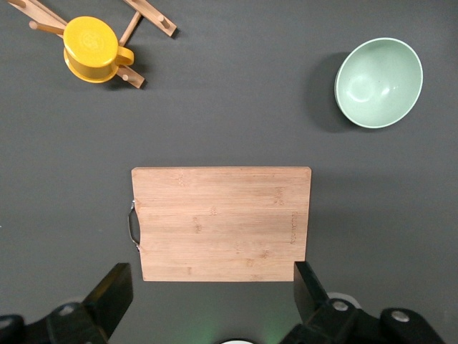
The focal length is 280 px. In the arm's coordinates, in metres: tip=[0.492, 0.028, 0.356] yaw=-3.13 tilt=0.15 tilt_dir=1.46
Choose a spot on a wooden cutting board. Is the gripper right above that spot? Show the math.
Wooden cutting board: at (222, 223)
Going straight down, the gripper lands at: (228, 163)
Offset right in the image: about -0.014 m
Offset up in the image: about -0.116 m
Image right, in the arm's axes = (cos(yaw), sin(yaw)) = (cos(-3.13), sin(-3.13)) = (-1.000, -0.012)
Image up, in the arm's axes = (-sin(yaw), cos(yaw)) = (0.012, -1.000)
Move = offset right * image right + offset up * image up = -0.014 * (-1.000, -0.012) + (-0.116) * (0.012, -1.000) = (0.013, 0.116) m
Target = tip + move = (0.492, 0.028) + (0.013, 0.116) = (0.505, 0.144) m
Length of the move = sqrt(0.013^2 + 0.116^2) = 0.117 m
Lined up (within 0.02 m)? 0.117 >= 0.02, so no
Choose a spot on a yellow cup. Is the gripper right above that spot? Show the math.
Yellow cup: at (92, 48)
Going straight down, the gripper lands at: (228, 163)
Offset right in the image: about -0.176 m
Offset up in the image: about 0.181 m
Image right, in the arm's axes = (cos(yaw), sin(yaw)) = (cos(-3.13), sin(-3.13)) = (-1.000, -0.012)
Image up, in the arm's axes = (-sin(yaw), cos(yaw)) = (0.012, -1.000)
Move = offset right * image right + offset up * image up = -0.176 * (-1.000, -0.012) + 0.181 * (0.012, -1.000) = (0.178, -0.179) m
Target = tip + move = (0.492, 0.028) + (0.178, -0.179) = (0.670, -0.151) m
Length of the move = sqrt(0.178^2 + (-0.179)^2) = 0.252 m
Lined up (within 0.02 m)? 0.252 >= 0.02, so no
